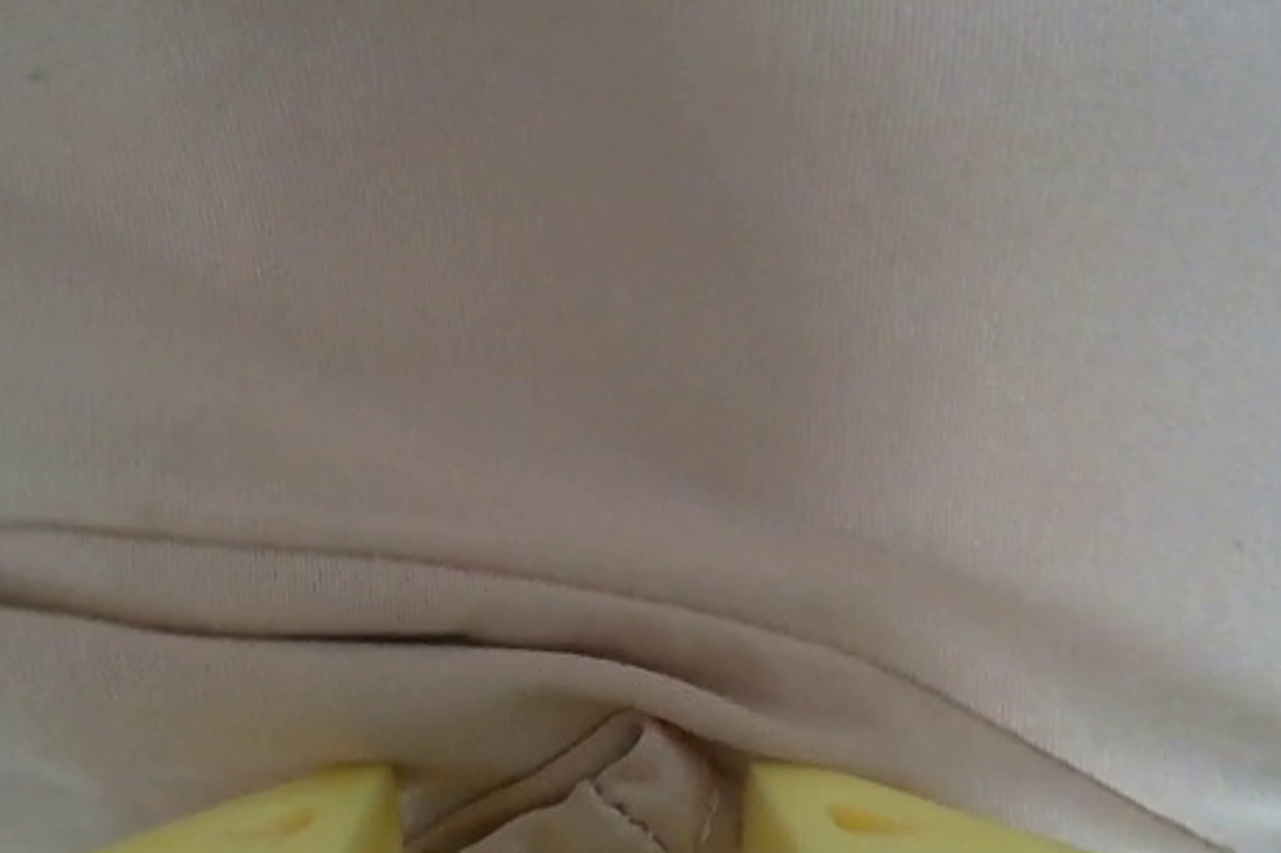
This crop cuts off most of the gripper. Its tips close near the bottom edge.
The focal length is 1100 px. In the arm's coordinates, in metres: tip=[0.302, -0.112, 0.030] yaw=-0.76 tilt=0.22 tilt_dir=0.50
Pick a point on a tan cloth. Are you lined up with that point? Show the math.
Tan cloth: pixel (451, 250)
Going straight down, the gripper lands at: (566, 773)
Error right in the image ~ -0.009 m
Error up in the image ~ 0.047 m
Image right, in the arm's axes = (cos(yaw), sin(yaw)) = (cos(-0.76), sin(-0.76)) = (0.725, -0.689)
Image up, in the arm's axes = (-sin(yaw), cos(yaw)) = (0.689, 0.725)
Move = error right * image right + error up * image up = -0.009 * (0.725, -0.689) + 0.047 * (0.689, 0.725) = (0.026, 0.040) m
New position = tip + move = (0.302, -0.112) + (0.026, 0.040) = (0.328, -0.072) m
Length of the move = sqrt(0.026**2 + 0.040**2) = 0.048 m
Lined up (within 0.02 m)? 0.048 >= 0.02, so no
